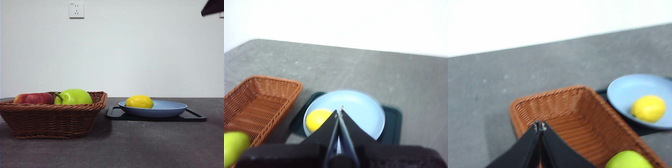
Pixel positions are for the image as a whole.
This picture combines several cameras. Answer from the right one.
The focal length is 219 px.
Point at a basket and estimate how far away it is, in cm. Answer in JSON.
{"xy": [570, 113], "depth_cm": 50.6}
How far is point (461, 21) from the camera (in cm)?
70.8
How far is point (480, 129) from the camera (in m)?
0.479
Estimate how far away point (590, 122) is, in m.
0.475
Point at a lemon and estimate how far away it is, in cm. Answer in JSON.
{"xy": [648, 107], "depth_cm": 46.4}
